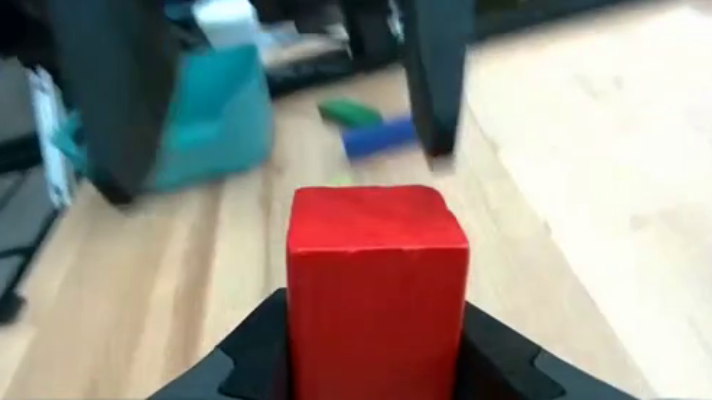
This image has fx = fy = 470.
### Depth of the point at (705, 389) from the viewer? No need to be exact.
217 millimetres or so.

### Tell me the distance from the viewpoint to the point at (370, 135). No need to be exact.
Close to 414 millimetres.

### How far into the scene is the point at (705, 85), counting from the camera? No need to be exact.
Its depth is about 398 millimetres.

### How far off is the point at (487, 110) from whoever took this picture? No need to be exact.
440 millimetres or so.

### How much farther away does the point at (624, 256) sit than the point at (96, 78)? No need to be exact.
Estimated 203 millimetres.

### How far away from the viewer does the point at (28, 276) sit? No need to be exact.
The camera is 395 millimetres from the point at (28, 276).

